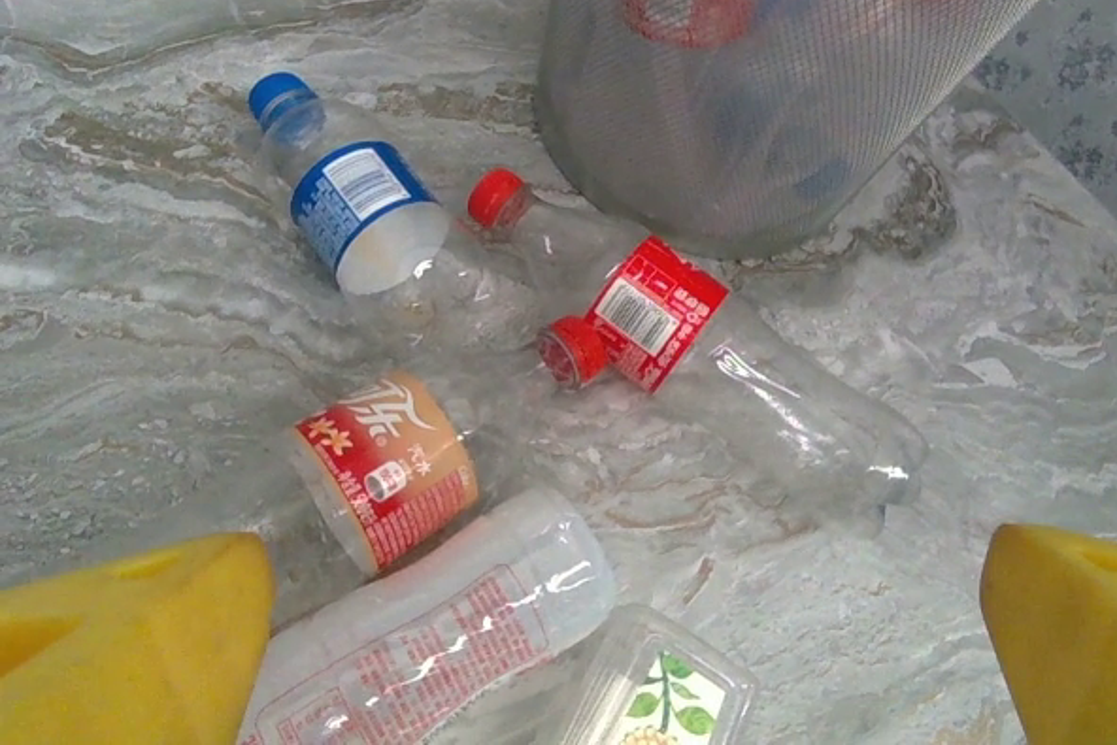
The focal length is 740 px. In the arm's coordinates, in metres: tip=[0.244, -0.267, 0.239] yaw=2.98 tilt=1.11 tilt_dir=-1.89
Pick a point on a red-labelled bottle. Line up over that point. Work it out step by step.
Red-labelled bottle: pixel (755, 378)
Going straight down, the gripper lands at: (455, 729)
Gap right in the picture ≈ 0.112 m
Gap up in the picture ≈ 0.136 m
Picture right, in the arm's axes = (cos(yaw), sin(yaw)) = (cos(2.98), sin(2.98)) = (-0.987, 0.161)
Picture up, in the arm's axes = (-sin(yaw), cos(yaw)) = (-0.161, -0.987)
Move = gap right × picture right + gap up × picture up = 0.112 × (-0.987, 0.161) + 0.136 × (-0.161, -0.987) = (-0.132, -0.116) m
New position = tip + move = (0.244, -0.267) + (-0.132, -0.116) = (0.112, -0.383) m
Distance to move = √((-0.132)² + (-0.116)²) = 0.176 m
Lined up before moving (within 0.02 m)? 0.176 ≥ 0.02, so no
